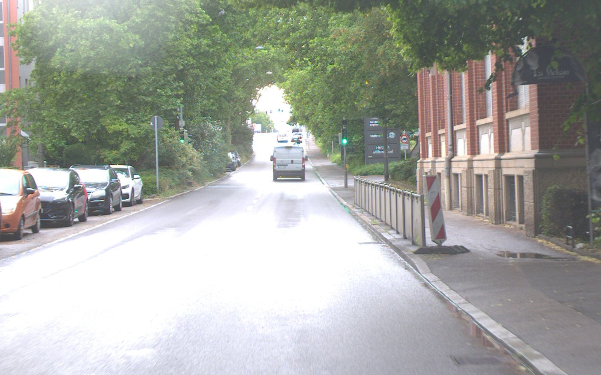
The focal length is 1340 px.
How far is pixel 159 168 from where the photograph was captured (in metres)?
58.3

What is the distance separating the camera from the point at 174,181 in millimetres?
53134

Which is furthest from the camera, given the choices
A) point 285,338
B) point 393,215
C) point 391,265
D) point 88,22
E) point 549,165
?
point 88,22

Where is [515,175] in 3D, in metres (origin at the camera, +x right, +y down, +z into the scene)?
(4.39, -0.24, 27.28)

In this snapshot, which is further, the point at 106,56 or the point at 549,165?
the point at 106,56

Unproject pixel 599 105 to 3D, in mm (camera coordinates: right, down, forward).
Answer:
(4369, -1193, 19495)

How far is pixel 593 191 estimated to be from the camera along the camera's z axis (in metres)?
21.1

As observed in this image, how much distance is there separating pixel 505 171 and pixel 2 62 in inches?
2140

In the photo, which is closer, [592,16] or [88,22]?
[592,16]

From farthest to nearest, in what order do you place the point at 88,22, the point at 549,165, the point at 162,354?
the point at 88,22 → the point at 549,165 → the point at 162,354

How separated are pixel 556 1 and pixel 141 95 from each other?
123 feet

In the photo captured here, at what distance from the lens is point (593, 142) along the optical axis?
2028 cm

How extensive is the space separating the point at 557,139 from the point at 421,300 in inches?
337

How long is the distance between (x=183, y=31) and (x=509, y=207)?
2941cm

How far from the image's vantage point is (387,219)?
3260 cm

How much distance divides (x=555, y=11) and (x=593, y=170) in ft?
13.1

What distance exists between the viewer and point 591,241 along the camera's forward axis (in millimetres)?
20563

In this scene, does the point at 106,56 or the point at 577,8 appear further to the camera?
the point at 106,56

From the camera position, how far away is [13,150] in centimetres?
6156

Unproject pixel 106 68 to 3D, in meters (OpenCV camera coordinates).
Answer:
(-7.58, -4.62, 52.31)

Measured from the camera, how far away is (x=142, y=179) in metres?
47.0

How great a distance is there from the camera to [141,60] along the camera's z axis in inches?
2056

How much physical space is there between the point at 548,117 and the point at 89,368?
564 inches
